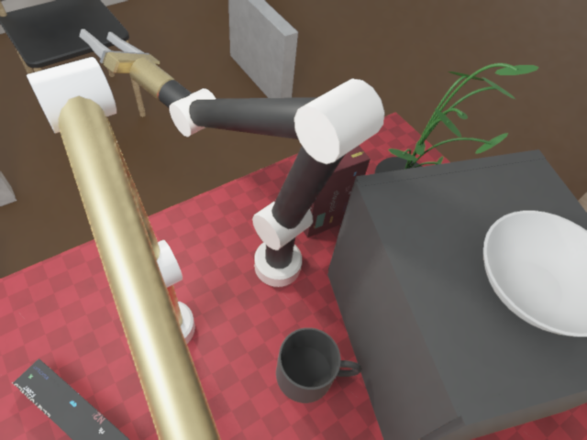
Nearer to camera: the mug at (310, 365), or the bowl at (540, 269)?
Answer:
The bowl sits closer.
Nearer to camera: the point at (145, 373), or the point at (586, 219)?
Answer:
The point at (145, 373) sits closer.
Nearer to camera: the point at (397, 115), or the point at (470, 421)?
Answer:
The point at (470, 421) sits closer.
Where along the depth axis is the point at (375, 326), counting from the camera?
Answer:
I'd say 61 cm.
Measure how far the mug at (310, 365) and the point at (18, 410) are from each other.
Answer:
Roughly 42 cm in a straight line.
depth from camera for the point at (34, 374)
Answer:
It's roughly 62 cm from the lens.
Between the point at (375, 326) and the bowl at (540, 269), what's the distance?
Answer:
About 22 cm, straight-line.
